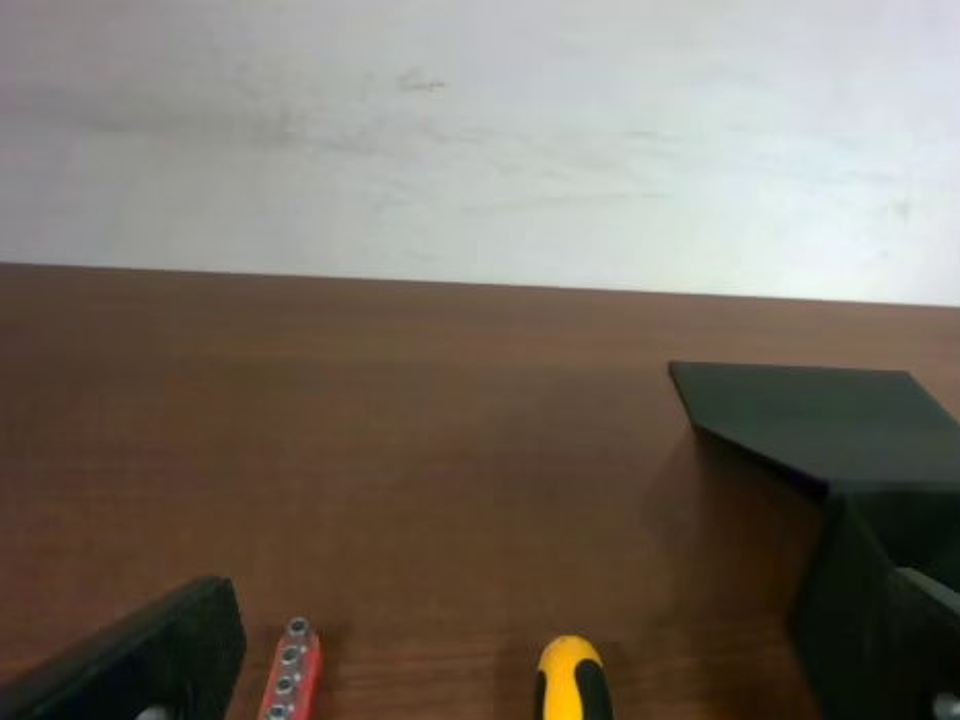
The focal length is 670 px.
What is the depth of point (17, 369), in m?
0.43
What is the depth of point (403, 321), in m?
0.55
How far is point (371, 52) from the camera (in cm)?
52.2
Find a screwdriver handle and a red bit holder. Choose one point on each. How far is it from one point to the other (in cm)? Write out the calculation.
Screwdriver handle: at (574, 708), depth ≈ 23.4 cm
Red bit holder: at (292, 681), depth ≈ 24.8 cm
Offset in the image plane ≈ 10.5 cm
Depth offset = 24.8 - 23.4 = 1.4 cm
Total distance = √(offset in the image plane² + depth offset²) = √(10.5² + 1.4²) = 10.6 cm
